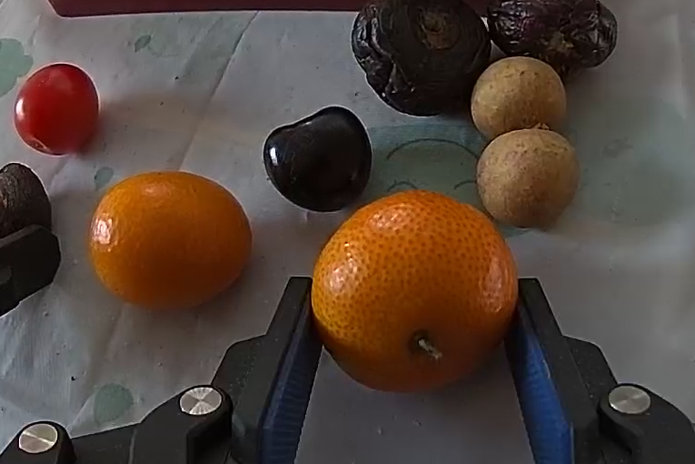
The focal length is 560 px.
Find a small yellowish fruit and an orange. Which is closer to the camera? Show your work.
Small yellowish fruit: pixel (518, 95), depth ≈ 13.8 cm
Orange: pixel (417, 275), depth ≈ 9.7 cm
Depths: 9.7 < 13.8
Answer: orange
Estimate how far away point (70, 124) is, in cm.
15.6
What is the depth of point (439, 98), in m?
0.148
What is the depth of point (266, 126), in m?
0.166
